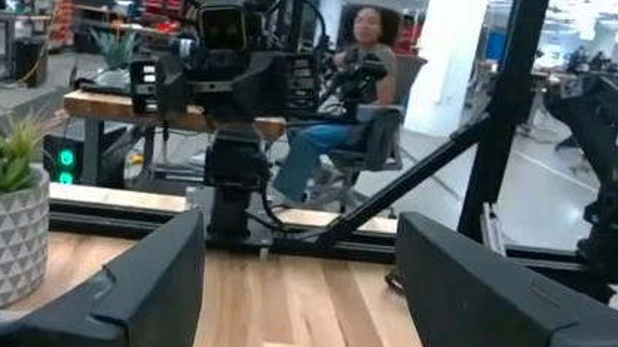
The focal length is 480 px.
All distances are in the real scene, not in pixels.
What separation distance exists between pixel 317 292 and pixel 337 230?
123mm

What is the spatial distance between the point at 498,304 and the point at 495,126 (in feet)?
2.14

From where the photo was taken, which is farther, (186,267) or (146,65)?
(146,65)

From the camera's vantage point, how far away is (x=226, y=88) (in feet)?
1.53

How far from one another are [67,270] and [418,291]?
0.56m

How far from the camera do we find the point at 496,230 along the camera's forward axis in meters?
0.70

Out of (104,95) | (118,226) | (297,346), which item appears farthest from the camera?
(104,95)

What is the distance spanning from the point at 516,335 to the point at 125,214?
70.1 centimetres

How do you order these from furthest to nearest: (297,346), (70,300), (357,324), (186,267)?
1. (357,324)
2. (297,346)
3. (186,267)
4. (70,300)

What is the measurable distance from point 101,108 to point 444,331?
1.67 metres

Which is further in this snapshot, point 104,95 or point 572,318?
point 104,95

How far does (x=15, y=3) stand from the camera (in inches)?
184.29

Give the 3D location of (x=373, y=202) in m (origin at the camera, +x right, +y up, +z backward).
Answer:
(0.092, -0.041, -0.708)

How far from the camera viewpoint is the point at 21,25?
15.277ft

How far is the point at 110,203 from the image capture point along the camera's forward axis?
0.73 m

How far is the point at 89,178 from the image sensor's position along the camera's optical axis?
1759 mm

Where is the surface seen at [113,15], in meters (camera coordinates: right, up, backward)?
(-2.030, 1.645, -4.771)

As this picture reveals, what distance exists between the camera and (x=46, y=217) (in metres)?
0.50

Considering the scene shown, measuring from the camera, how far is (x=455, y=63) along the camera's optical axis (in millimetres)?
5010

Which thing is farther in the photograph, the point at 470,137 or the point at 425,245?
the point at 470,137

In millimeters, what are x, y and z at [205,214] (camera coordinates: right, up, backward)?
(-155, -61, -714)

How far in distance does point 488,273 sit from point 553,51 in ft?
19.14

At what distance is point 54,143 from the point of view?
6.933ft
